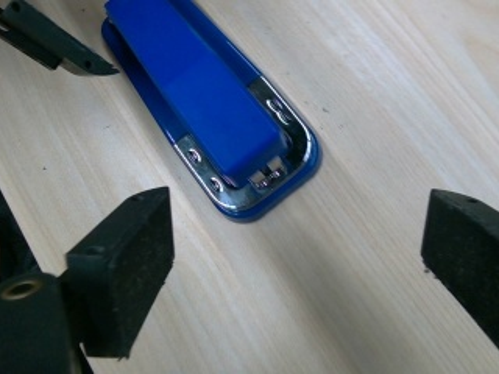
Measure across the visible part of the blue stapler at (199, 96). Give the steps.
Physical size: about 5.3 cm
Edges: (161, 125), (249, 60)
Size in pixels = sqrt((249 - 161)^2 + (125 - 60)^2) = 109 px
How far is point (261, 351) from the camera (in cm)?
15.5
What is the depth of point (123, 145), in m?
0.18
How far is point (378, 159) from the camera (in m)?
0.16
